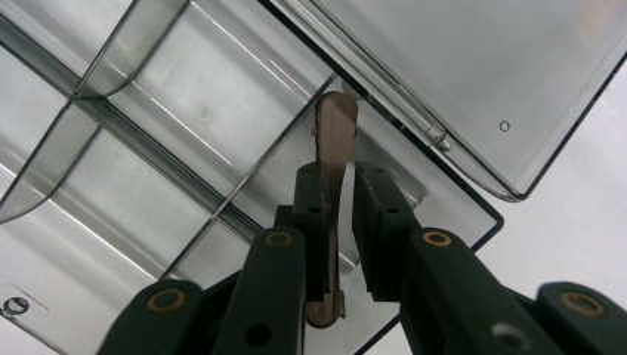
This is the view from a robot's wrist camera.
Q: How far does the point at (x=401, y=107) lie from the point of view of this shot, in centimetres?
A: 8.1 centimetres.
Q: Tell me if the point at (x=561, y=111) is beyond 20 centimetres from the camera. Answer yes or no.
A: no
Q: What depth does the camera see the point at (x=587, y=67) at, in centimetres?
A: Maybe 11.9 centimetres.
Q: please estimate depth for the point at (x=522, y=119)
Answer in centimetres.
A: I'd say 12.4 centimetres.
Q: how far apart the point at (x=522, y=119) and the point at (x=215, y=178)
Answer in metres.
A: Around 0.124 metres.
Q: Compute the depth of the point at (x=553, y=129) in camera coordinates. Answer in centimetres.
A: Maybe 12.5 centimetres.
